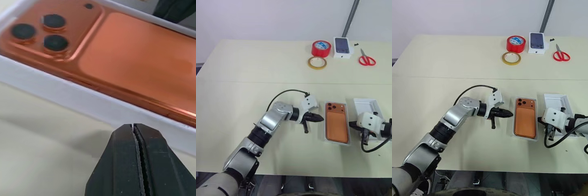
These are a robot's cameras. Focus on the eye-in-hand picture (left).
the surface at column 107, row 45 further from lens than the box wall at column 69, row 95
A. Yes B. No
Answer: A.
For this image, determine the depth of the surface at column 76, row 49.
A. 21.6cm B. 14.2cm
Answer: B.
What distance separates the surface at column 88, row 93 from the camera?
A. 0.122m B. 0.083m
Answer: A.
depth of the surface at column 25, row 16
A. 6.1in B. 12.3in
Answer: A.
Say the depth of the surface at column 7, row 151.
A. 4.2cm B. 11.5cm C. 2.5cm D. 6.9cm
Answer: B.
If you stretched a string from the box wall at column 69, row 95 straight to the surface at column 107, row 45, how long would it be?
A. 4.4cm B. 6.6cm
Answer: A.
